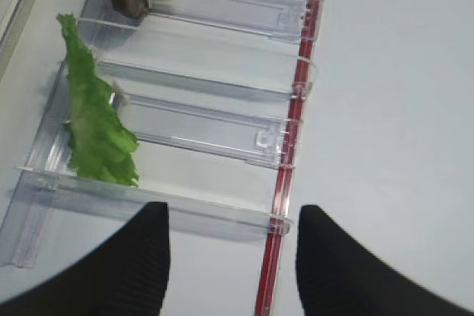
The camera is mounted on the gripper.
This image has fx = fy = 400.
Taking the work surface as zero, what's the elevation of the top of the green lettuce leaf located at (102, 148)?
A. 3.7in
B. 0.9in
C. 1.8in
A
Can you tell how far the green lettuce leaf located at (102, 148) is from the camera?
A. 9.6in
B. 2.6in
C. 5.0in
A
